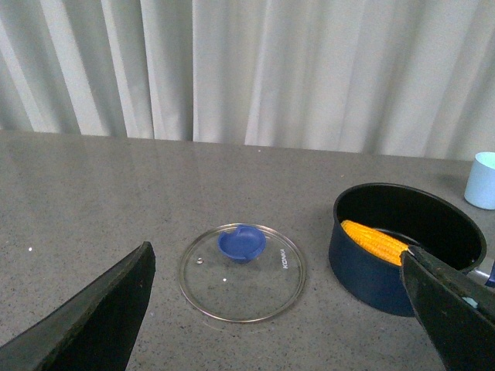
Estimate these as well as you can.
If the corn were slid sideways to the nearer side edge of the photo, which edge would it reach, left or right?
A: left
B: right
B: right
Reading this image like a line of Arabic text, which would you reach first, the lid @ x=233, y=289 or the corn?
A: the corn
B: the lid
A: the corn
